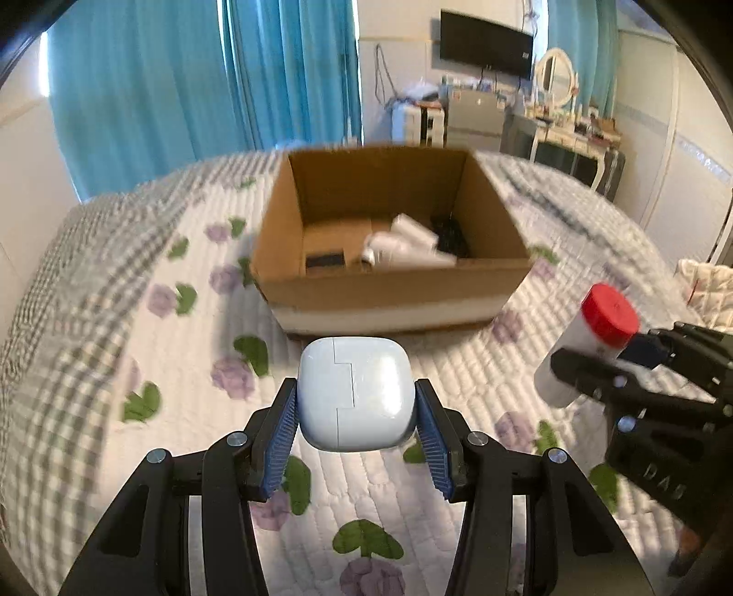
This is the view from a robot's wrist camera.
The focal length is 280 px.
(1) Checking: how far is point x=139, y=270 from my camera right now?
Solution: 25 cm.
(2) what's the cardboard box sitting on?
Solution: A quilted floral bedspread
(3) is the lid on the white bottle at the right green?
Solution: No, it's red.
(4) Depth comparison between point x=408, y=112 and point x=467, y=175: which is farther?
Solution: Point x=408, y=112.
(5) So how far away from us is point x=474, y=228 in this picture?
Solution: 29 cm.
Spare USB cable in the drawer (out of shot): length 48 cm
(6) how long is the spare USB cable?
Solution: The spare USB cable is 48 cm long.
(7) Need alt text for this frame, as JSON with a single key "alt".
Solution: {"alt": "Wrist camera view of a black gripper holding a pale rounded case in front of an open cardboard box, with a second gripper holding a red-capped bottle at the right"}
(8) Camera-to-pale rounded case at x=355, y=392 range?
Solution: 10 cm.
